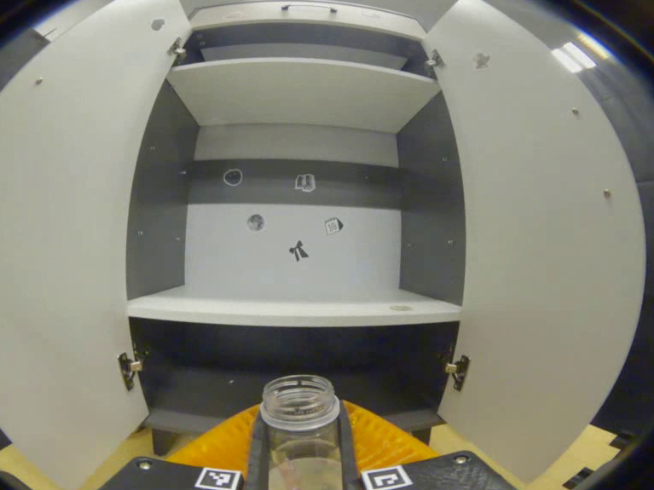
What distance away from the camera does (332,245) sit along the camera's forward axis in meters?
0.616

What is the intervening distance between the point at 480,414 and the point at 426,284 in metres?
0.287

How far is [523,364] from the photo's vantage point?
0.701 ft

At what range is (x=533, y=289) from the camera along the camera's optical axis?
0.743 feet

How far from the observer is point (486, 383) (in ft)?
0.862

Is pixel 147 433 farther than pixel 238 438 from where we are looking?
Yes

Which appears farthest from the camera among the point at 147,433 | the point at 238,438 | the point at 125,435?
the point at 147,433

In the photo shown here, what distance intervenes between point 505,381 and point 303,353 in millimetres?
435

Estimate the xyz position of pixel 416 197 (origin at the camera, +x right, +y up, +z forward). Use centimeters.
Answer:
(18.9, 11.6, 54.5)

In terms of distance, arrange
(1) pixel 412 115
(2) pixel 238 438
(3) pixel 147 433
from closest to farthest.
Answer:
(2) pixel 238 438, (3) pixel 147 433, (1) pixel 412 115

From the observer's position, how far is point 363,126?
2.047ft

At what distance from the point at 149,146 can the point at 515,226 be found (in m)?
0.530

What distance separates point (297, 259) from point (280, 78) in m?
0.432

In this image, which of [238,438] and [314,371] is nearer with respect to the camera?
[238,438]

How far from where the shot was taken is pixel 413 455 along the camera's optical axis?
0.205ft

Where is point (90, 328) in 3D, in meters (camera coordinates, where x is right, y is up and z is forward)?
(-0.264, -0.101, 0.206)

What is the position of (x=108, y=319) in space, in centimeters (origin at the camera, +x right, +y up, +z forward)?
(-26.8, -9.8, 24.4)

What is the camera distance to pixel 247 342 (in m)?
0.538

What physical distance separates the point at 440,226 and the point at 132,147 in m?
0.511

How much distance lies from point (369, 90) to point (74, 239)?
21.99 inches

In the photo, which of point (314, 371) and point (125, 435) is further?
point (314, 371)

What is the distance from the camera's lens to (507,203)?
273mm

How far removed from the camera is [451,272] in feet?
1.326
